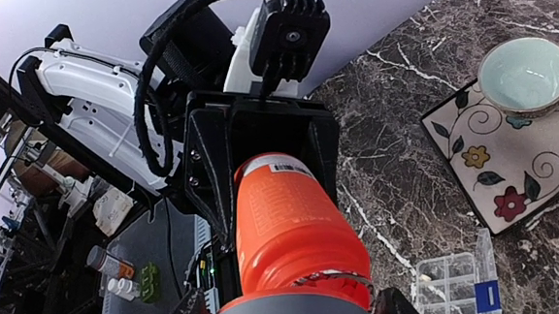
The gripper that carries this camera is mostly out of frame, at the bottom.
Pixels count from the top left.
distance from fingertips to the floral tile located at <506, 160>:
0.35 metres.
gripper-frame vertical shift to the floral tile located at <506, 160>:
Down: 0.08 metres.
